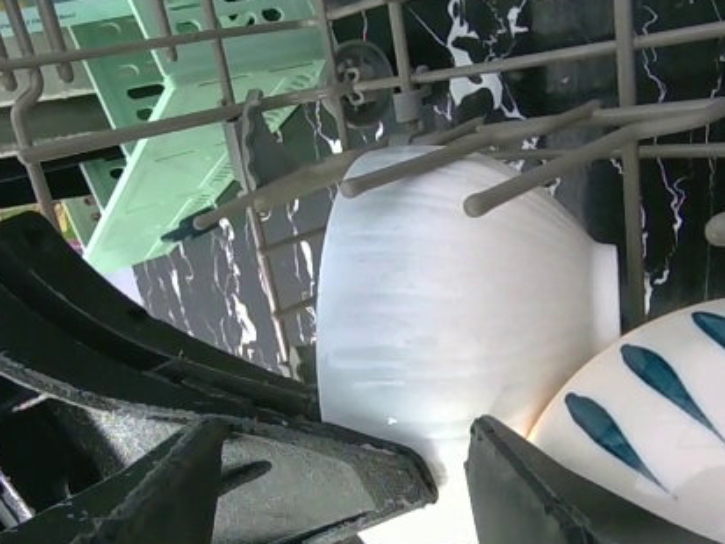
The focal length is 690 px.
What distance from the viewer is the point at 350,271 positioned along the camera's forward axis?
0.159 m

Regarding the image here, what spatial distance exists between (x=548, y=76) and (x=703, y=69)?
5.5cm

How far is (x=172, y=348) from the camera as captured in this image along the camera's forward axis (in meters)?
0.165

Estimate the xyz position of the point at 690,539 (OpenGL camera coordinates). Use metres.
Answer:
(0.038, -0.031, -0.078)

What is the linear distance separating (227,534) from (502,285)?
0.085 meters

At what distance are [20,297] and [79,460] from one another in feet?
0.138

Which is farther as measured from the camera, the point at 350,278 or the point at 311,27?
the point at 311,27

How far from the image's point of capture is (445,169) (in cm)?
17.0

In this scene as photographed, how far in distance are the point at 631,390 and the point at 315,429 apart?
0.216 feet

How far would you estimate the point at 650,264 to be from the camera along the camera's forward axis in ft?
0.793

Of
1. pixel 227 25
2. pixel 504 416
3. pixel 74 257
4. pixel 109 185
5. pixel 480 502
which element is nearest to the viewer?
pixel 480 502

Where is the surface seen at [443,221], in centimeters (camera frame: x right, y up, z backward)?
(1.8, 1.1, -16.0)

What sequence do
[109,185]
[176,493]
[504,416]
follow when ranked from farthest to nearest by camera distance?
[109,185] > [504,416] > [176,493]

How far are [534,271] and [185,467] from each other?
0.092 m

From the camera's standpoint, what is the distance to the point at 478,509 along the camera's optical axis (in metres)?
0.128

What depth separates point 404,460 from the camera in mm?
146

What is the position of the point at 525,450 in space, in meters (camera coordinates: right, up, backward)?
(0.027, -0.030, -0.113)

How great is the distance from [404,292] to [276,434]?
0.138 ft

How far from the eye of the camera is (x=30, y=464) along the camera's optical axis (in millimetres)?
146

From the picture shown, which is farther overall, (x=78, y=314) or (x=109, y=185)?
(x=109, y=185)

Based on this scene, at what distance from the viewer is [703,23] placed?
20.6cm

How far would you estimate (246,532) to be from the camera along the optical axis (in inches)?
5.94
